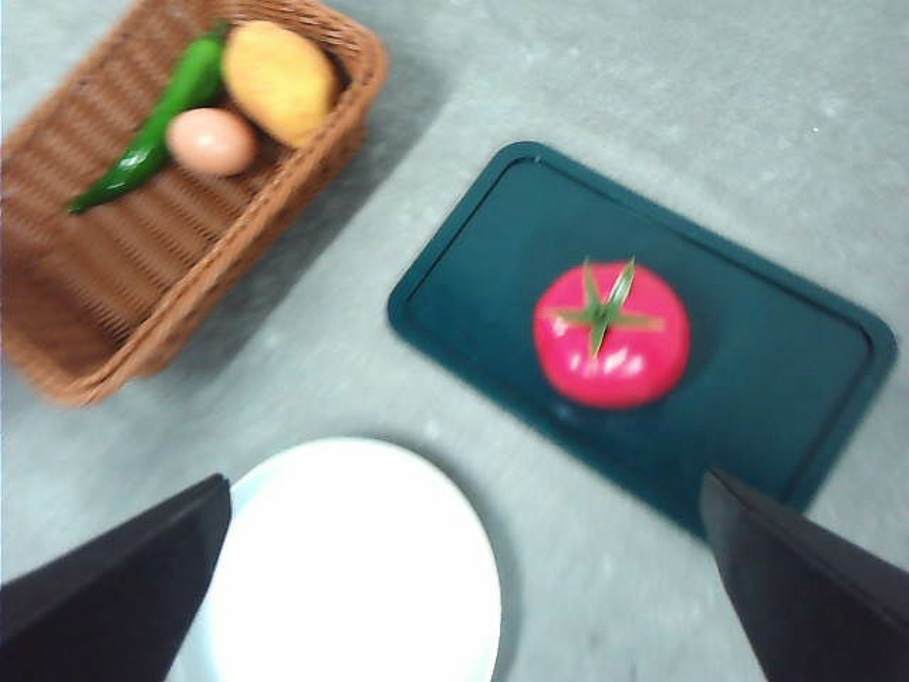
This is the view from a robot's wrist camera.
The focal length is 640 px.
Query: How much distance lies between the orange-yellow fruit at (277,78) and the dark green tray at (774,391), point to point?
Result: 34.3 centimetres
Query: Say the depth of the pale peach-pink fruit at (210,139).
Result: 40.9 centimetres
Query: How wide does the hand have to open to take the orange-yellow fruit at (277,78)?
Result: 7.9 centimetres
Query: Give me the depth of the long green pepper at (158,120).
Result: 42.9 centimetres
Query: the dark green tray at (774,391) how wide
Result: 15.9 centimetres
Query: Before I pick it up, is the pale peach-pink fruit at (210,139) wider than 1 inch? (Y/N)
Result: Y
